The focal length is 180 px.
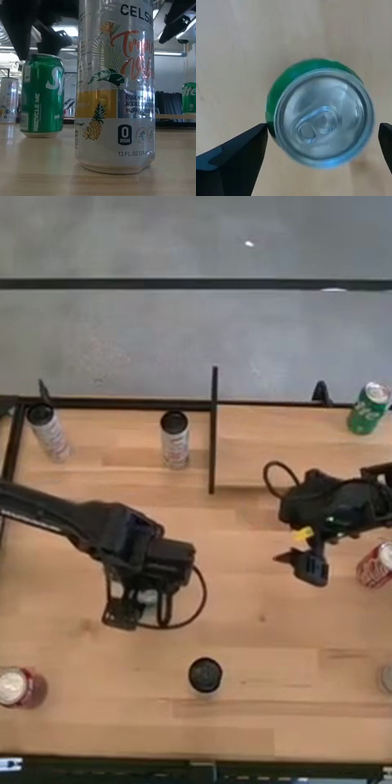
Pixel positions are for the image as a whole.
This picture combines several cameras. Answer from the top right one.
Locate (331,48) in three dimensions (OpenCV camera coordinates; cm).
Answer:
(4.4, -5.8, 20.5)

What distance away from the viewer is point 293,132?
0.10 meters

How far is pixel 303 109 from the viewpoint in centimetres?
9.9

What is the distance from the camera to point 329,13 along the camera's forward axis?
0.645 ft

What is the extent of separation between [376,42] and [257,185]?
0.24 metres

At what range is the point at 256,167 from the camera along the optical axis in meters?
0.09

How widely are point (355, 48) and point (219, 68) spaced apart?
6.39 inches

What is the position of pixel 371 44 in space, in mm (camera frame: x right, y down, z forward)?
(91, -63, 202)

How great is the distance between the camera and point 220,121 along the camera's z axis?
0.745 feet

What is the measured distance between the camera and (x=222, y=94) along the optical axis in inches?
8.65

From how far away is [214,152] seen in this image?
0.228 feet

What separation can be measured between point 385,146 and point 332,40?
14.3cm

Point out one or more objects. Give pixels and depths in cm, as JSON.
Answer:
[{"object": "green can", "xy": [319, 111], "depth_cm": 9.9}]

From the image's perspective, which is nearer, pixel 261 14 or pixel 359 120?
pixel 359 120

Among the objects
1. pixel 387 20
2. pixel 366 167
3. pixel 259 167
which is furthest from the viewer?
pixel 366 167

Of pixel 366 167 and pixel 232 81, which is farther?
pixel 366 167

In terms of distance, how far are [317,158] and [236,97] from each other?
0.15 meters

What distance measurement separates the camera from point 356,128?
101 mm
